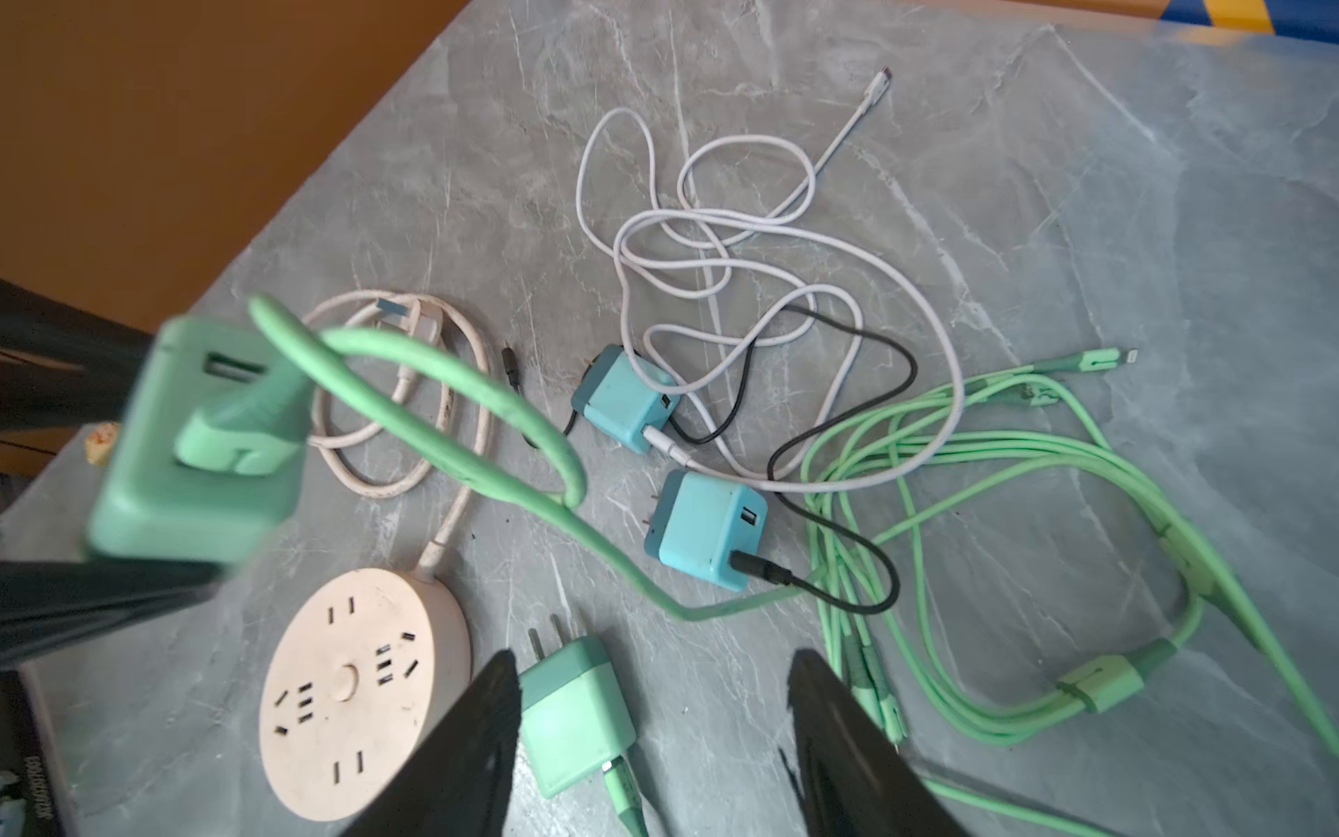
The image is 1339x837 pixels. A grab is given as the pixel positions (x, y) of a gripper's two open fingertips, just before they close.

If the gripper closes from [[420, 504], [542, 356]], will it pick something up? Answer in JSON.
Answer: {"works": true}

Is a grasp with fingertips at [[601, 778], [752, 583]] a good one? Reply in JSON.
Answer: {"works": false, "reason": "misses"}

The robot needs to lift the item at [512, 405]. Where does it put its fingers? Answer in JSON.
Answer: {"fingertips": [[415, 543], [582, 359]]}

